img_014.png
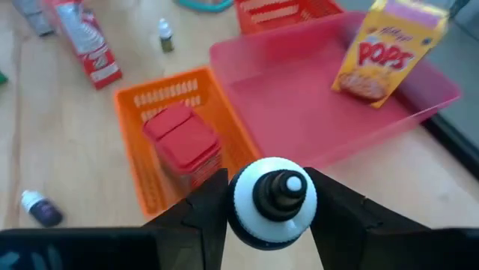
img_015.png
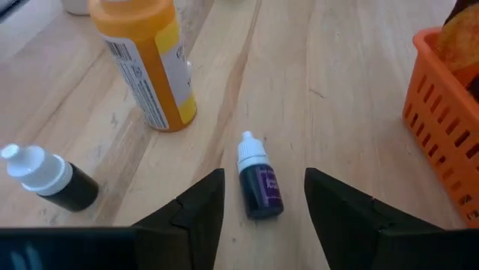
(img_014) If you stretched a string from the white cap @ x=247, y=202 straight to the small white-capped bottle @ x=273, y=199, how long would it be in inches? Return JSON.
{"value_in": 0.4}
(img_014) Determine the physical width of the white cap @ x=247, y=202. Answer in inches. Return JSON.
{"value_in": 1.1}
